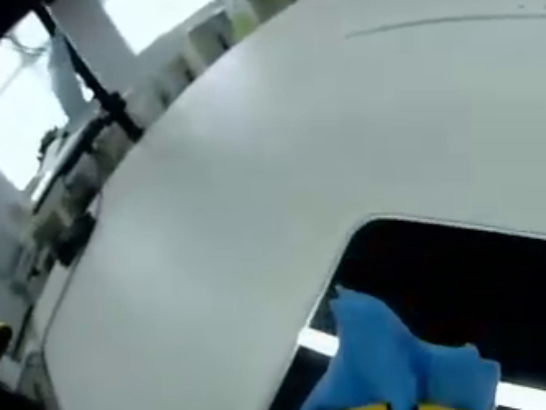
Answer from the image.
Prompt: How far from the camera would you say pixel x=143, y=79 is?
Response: 4.302 meters, roughly.

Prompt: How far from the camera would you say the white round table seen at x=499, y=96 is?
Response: 0.205 meters, roughly.

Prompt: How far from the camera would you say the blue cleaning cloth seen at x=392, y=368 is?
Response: 0.100 meters, roughly.

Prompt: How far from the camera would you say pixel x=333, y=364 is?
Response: 0.117 meters, roughly.

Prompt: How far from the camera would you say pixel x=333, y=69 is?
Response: 0.378 meters, roughly.

